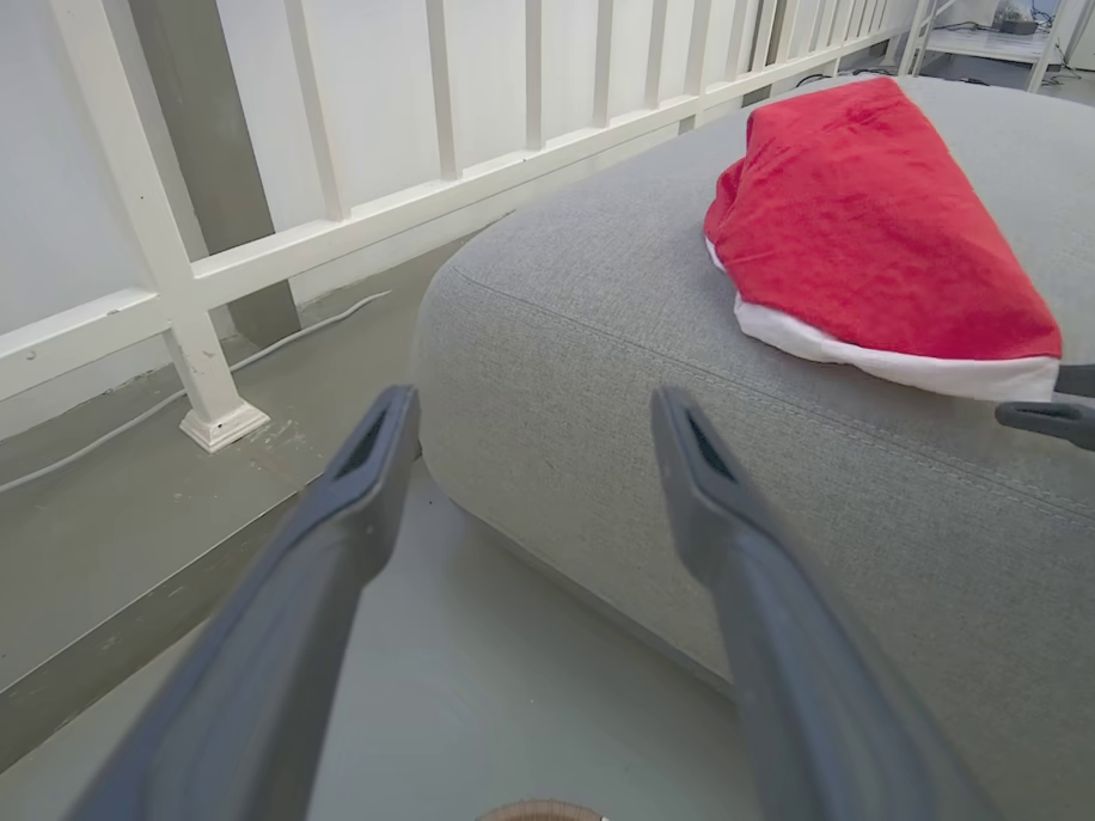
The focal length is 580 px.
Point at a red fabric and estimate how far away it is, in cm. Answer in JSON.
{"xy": [852, 233], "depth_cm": 29.8}
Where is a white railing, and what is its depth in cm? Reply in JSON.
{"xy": [846, 10], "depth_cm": 174.1}
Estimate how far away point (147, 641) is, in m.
0.496
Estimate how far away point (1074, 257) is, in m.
0.365
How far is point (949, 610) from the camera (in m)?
0.271
